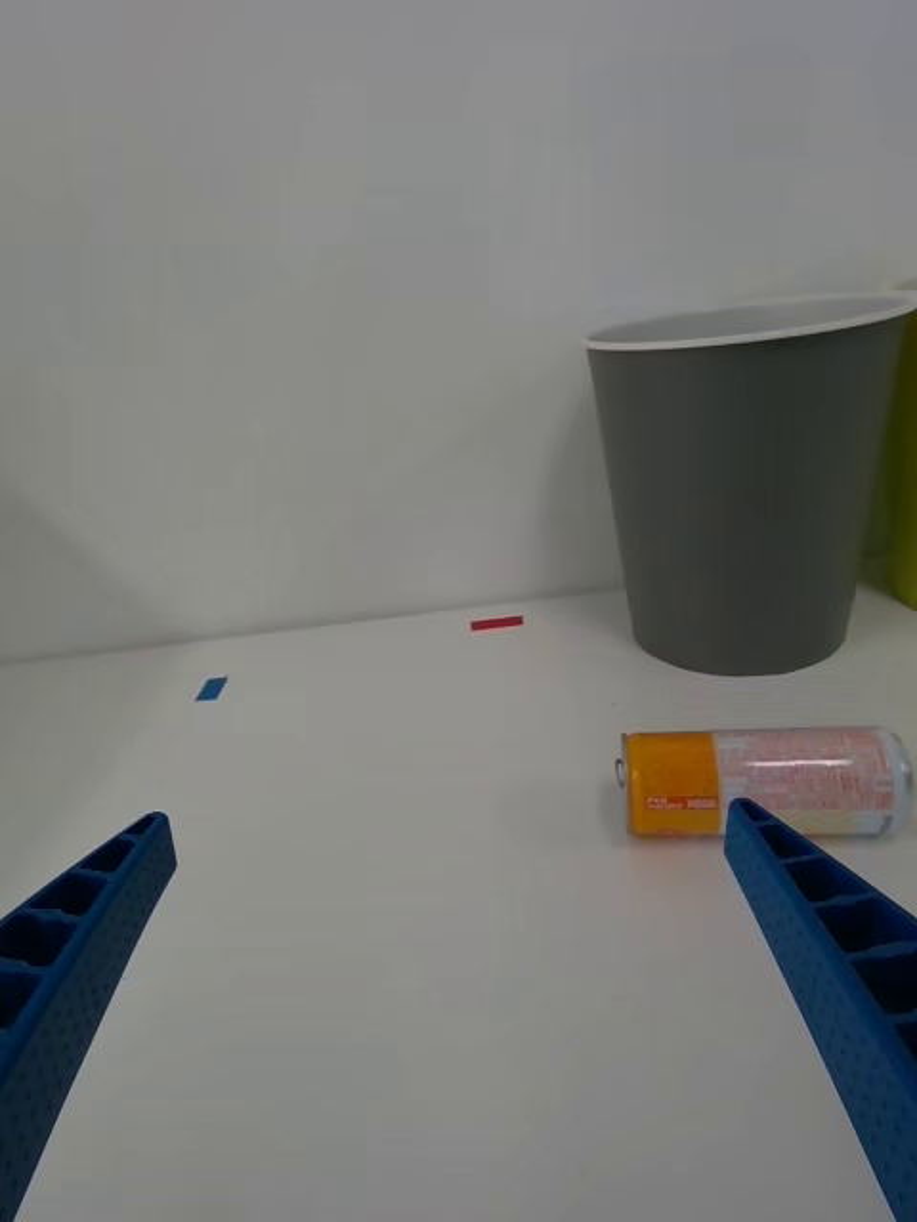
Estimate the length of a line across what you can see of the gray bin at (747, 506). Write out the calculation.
Physical size: about 16.9 cm
Edges: (612, 509), (875, 475)
Size in pixels = sqrt((875 - 612)^2 + (509 - 475)^2) = 265 px
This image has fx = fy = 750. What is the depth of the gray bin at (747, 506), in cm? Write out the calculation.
Depth = focal length * physical size / size in pixels = 750 * 16.9 / 265 = 47.8 cm
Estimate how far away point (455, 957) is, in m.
0.346
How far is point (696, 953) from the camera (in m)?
0.329
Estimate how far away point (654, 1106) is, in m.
0.274
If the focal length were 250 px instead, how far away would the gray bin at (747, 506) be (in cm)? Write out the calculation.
Depth = focal length * physical size / size in pixels = 250 * 16.9 / 265 = 15.9 cm
